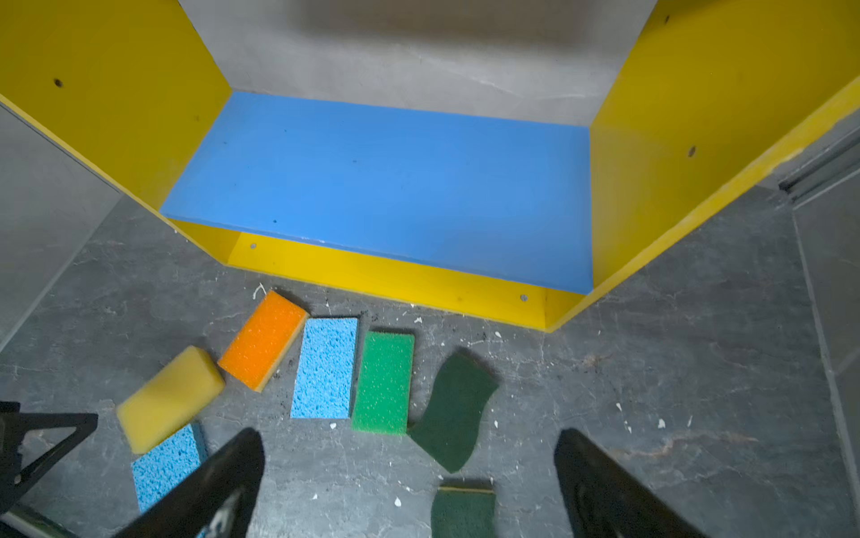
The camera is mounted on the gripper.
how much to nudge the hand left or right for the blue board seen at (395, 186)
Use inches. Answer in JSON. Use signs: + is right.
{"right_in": -0.6}
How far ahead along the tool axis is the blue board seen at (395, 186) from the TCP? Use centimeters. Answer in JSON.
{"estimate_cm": 29.1}
